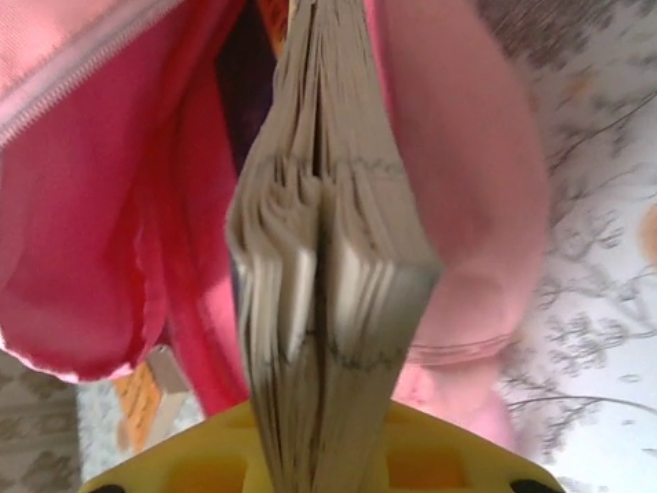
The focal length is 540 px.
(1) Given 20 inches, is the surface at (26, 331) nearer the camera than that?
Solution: yes
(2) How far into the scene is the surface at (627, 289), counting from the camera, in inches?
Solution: 10.0
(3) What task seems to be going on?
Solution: The gripper seems to be putting a book into a pink bag or taking it out.
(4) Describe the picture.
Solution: A yellow gripper holds a thick, worn book with its page edges facing the camera, over an open pink bag on a white surface with a dark branch-like pattern.
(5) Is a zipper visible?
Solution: Yes, at the upper left.
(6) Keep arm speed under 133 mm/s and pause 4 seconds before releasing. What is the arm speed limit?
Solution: The arm speed must stay under 133 mm/s.
